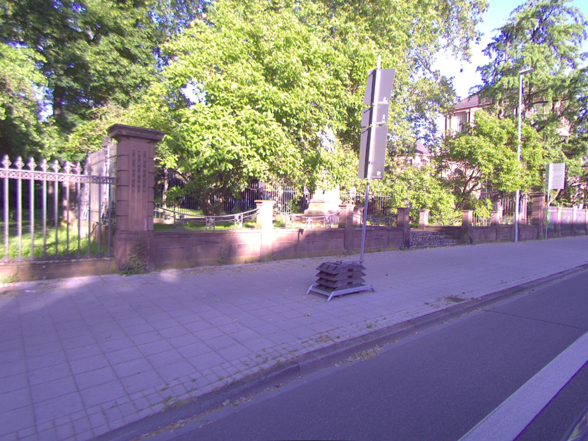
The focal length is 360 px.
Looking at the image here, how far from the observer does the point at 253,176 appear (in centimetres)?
765

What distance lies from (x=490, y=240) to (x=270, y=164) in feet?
44.0

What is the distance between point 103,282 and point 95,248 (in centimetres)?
201

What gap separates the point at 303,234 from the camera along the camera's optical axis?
9.92m

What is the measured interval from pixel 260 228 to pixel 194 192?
14.1 feet

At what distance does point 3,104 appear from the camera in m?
7.67

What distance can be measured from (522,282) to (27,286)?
9.14 metres

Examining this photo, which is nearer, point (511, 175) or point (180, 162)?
point (180, 162)

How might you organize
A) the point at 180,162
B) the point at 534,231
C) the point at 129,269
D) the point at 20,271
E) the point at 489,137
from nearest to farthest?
the point at 20,271
the point at 129,269
the point at 180,162
the point at 489,137
the point at 534,231

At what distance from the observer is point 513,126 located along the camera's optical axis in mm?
18726

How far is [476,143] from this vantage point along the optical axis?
61.3ft

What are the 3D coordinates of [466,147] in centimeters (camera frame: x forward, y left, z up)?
(1892, -915, 374)

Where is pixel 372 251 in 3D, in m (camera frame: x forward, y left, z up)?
(11.48, -2.48, -0.95)

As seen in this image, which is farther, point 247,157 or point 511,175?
point 511,175

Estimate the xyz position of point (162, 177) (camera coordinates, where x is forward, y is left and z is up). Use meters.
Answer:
(15.39, 5.42, 1.72)

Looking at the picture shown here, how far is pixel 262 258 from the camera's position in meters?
9.07

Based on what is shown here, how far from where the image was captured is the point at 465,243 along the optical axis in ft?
49.9

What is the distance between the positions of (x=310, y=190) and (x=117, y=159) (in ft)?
21.7

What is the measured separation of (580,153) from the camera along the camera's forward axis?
85.0ft

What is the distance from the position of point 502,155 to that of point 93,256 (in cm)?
1806

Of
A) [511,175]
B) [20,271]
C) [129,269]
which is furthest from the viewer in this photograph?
[511,175]

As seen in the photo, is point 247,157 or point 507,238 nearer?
point 247,157

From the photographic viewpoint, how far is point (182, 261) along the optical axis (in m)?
7.89
